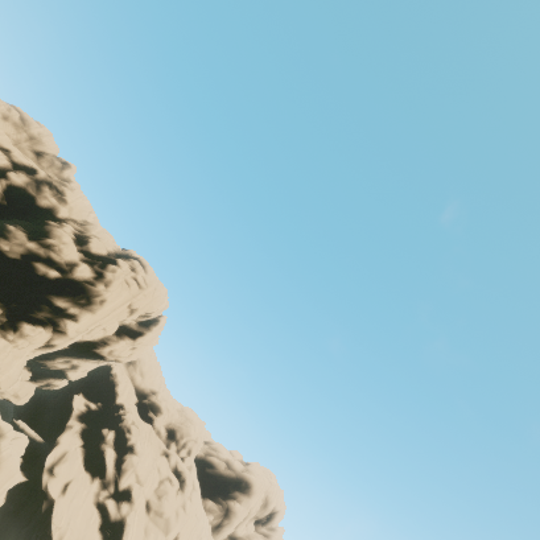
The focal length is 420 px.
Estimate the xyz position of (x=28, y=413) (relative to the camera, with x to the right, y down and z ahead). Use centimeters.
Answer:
(-3128, 1855, 5225)

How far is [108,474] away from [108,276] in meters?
23.8

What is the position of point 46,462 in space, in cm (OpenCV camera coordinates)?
(-2355, 2018, 4227)

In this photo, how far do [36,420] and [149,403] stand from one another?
16.9m

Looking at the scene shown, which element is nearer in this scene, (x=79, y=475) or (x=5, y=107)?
(x=79, y=475)

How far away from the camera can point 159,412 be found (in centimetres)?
6452

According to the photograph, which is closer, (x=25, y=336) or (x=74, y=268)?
(x=25, y=336)

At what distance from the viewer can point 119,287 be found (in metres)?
42.2

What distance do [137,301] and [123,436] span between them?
20.6m

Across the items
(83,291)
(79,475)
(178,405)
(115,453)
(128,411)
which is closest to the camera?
(83,291)

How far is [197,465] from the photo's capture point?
240 feet

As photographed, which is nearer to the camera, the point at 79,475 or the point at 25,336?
the point at 25,336

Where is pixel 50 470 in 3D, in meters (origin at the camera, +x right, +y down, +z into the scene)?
(-22.98, 20.86, 41.92)

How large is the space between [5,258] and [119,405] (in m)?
30.6

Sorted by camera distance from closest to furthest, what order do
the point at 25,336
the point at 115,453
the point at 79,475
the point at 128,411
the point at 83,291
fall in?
the point at 25,336 → the point at 83,291 → the point at 79,475 → the point at 115,453 → the point at 128,411

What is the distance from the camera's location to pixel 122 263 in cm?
4396

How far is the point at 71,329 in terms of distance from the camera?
1539 inches

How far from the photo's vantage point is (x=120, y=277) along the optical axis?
43139mm

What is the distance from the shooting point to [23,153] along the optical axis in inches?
1977

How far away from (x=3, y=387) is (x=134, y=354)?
16.4 metres

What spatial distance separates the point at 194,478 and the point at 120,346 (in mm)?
24640

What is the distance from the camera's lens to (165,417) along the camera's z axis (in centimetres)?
6442

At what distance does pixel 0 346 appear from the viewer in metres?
34.6
